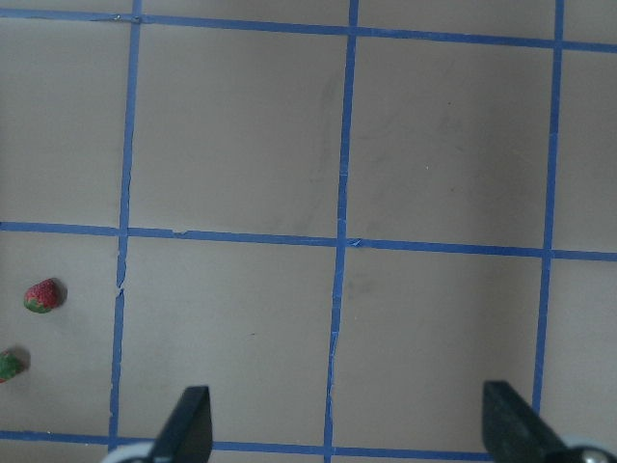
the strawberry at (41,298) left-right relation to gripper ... left
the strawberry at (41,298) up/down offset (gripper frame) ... down: 0.04 meters
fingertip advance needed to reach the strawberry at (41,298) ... 0.31 meters
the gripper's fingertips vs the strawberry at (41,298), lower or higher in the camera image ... lower
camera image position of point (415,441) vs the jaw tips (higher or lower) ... lower
